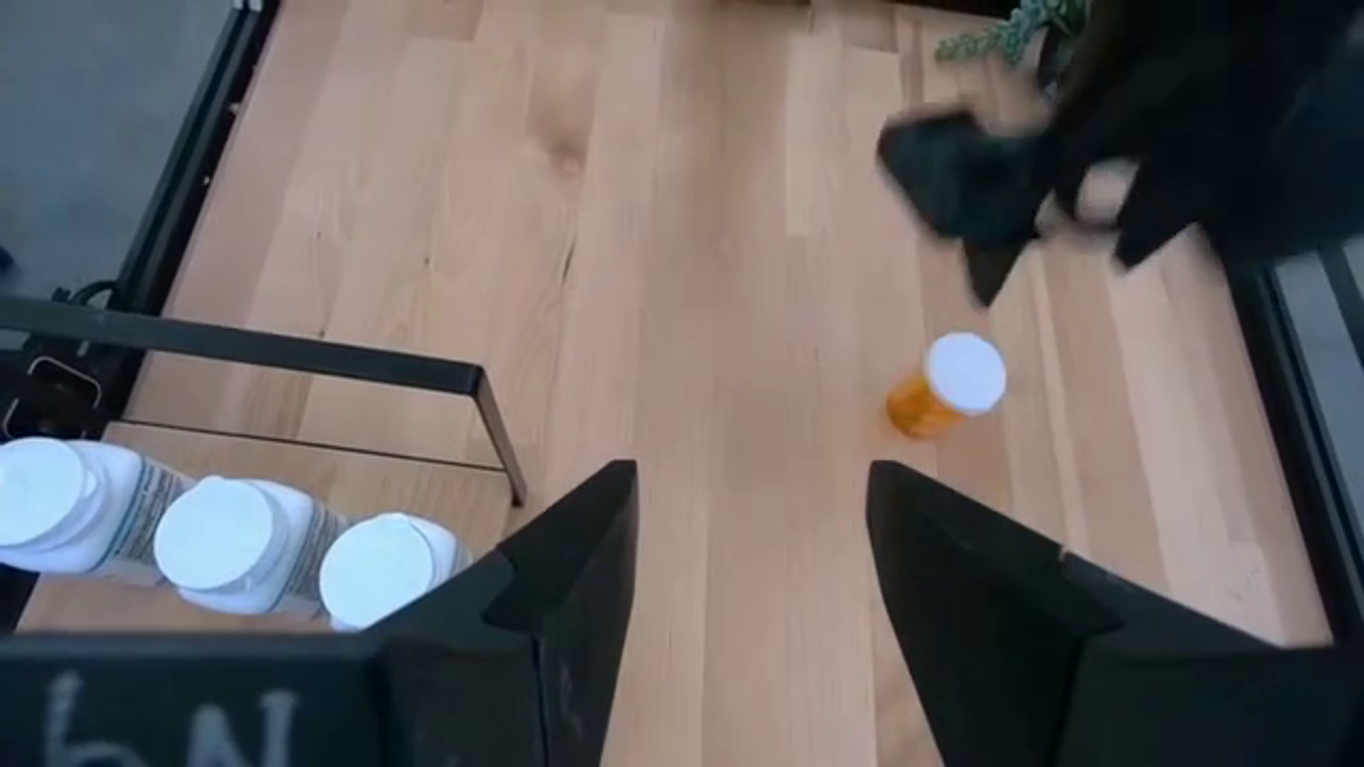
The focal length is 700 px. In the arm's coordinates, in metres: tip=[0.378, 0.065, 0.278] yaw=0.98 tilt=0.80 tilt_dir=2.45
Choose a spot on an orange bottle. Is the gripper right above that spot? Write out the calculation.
Orange bottle: pixel (945, 384)
Going straight down, the gripper lands at: (642, 645)
Offset right in the image: about 0.157 m
Offset up in the image: about 0.130 m
Image right, in the arm's axes = (cos(yaw), sin(yaw)) = (cos(0.98), sin(0.98)) = (0.557, 0.830)
Image up, in the arm's axes = (-sin(yaw), cos(yaw)) = (-0.830, 0.557)
Move = offset right * image right + offset up * image up = 0.157 * (0.557, 0.830) + 0.130 * (-0.830, 0.557) = (-0.020, 0.203) m
New position = tip + move = (0.378, 0.065) + (-0.020, 0.203) = (0.358, 0.268) m
Distance to move = sqrt((-0.020)^2 + 0.203^2) = 0.204 m
Lined up (within 0.02 m)? 0.204 >= 0.02, so no
